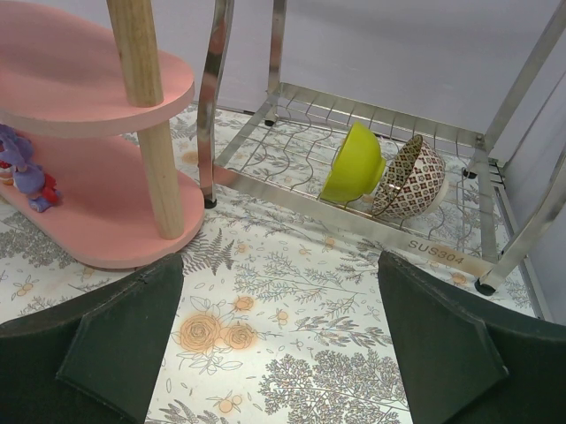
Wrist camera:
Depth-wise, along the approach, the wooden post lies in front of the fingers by 181 millimetres.
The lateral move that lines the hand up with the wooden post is 107 millimetres to the left.
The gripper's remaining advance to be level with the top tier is 204 millimetres.
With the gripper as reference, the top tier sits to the left.
